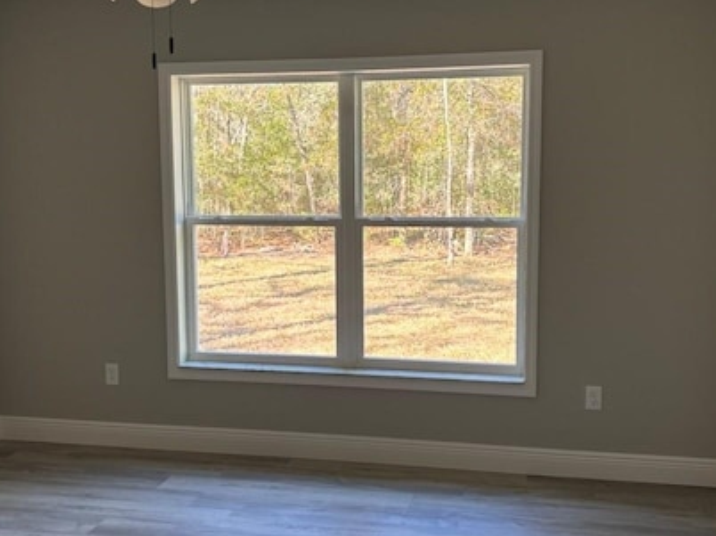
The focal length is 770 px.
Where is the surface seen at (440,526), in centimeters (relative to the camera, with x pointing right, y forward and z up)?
(35, 321, -108)

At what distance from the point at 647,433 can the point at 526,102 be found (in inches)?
66.1

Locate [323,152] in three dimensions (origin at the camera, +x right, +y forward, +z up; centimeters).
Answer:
(-18, 392, 59)

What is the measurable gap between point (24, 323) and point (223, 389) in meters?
1.20

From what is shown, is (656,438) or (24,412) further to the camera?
(24,412)

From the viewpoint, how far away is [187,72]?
12.9ft

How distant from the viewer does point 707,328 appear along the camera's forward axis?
3525 millimetres

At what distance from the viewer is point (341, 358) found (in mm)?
4010

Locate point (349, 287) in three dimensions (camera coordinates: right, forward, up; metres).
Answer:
(-0.04, 3.96, -0.10)

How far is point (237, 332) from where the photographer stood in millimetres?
4154

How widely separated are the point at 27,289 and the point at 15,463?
3.05 ft

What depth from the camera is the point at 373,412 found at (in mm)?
3931

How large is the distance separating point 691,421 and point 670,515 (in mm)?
511

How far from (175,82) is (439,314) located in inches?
71.3

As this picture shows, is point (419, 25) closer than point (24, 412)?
Yes

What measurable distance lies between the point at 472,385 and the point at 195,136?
194 centimetres

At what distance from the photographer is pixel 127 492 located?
142 inches

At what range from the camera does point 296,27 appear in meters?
3.78

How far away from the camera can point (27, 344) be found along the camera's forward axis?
429cm

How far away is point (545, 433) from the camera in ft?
12.3
